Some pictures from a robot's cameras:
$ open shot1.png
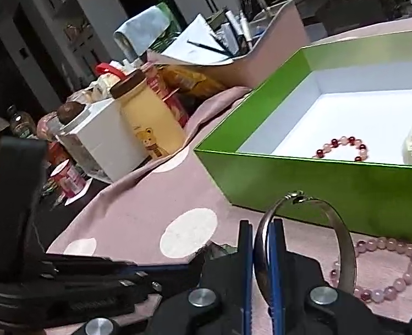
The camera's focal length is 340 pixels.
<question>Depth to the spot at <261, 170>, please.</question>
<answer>256 mm</answer>
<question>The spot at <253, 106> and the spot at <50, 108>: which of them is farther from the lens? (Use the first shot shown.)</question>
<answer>the spot at <50, 108></answer>
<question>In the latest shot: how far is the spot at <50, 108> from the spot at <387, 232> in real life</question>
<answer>5589 mm</answer>
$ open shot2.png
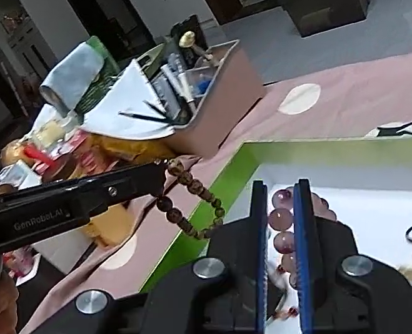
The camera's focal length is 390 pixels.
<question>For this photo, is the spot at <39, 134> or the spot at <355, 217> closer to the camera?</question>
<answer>the spot at <355, 217></answer>
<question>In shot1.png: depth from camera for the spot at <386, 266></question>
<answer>196 mm</answer>
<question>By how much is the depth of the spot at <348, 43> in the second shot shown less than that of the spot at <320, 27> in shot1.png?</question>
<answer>646 mm</answer>
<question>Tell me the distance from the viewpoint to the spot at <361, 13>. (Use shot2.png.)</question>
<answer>1580 mm</answer>
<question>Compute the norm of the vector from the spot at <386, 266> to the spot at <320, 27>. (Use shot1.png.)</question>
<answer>2355 mm</answer>
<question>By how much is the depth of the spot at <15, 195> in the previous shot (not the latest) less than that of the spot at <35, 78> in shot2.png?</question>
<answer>3971 mm</answer>
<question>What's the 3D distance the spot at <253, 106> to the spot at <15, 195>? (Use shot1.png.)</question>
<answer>262 mm</answer>
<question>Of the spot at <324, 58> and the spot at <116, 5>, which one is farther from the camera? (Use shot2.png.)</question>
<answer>the spot at <116, 5></answer>
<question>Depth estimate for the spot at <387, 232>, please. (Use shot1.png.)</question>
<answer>203 mm</answer>
